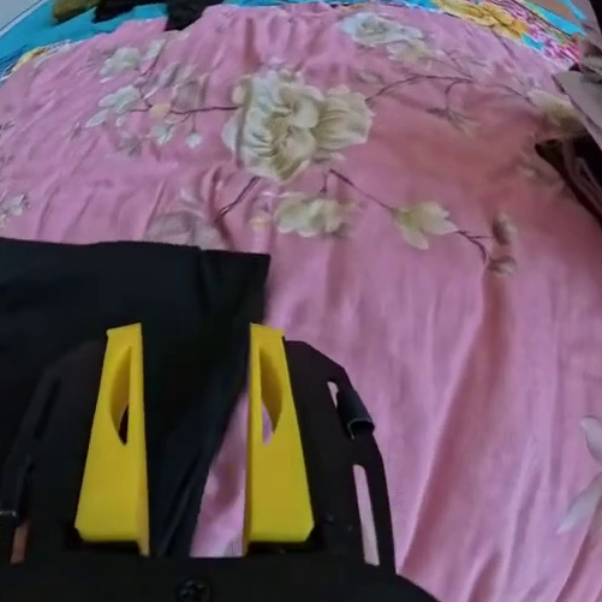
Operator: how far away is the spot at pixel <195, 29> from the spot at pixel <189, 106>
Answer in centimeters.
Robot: approximately 22.9 centimeters
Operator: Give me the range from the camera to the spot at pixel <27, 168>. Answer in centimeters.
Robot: approximately 33.7 centimeters
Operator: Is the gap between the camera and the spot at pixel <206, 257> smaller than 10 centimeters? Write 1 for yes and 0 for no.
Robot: 0
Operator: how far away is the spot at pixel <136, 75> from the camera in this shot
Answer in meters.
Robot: approximately 0.422 meters
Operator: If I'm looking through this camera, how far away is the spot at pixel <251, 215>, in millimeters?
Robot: approximately 282 millimeters
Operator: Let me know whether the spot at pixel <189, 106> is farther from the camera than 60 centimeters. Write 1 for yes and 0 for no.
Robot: 0
